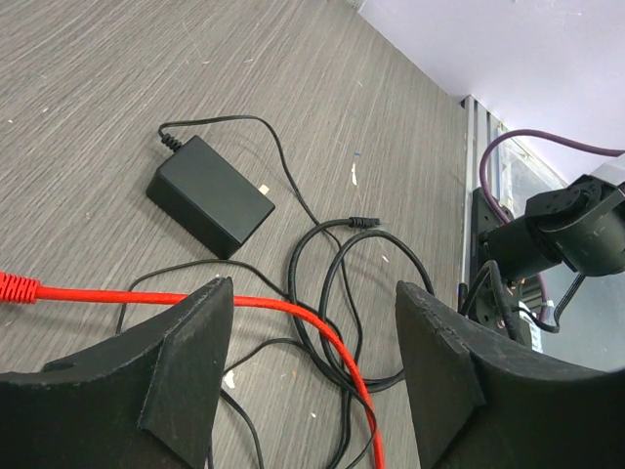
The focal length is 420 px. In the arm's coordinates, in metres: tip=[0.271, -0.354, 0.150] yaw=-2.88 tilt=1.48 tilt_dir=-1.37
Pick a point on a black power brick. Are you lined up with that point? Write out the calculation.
Black power brick: at (200, 191)
Going straight down, the gripper lands at: (191, 376)
Gap right in the image: about -0.024 m (as if seen from straight overhead; perspective puts the point's pixel right of the landing spot)
Gap up in the image: about 0.104 m
Image right, in the arm's axes = (cos(yaw), sin(yaw)) = (cos(-2.88), sin(-2.88)) = (-0.966, -0.259)
Image up, in the arm's axes = (-sin(yaw), cos(yaw)) = (0.259, -0.966)
Move = gap right * image right + gap up * image up = -0.024 * (-0.966, -0.259) + 0.104 * (0.259, -0.966) = (0.050, -0.094) m
Goal = tip + move = (0.271, -0.354) + (0.050, -0.094) = (0.321, -0.448) m
Distance to move = sqrt(0.050^2 + (-0.094)^2) = 0.106 m
Lined up (within 0.02 m)? 0.106 >= 0.02, so no
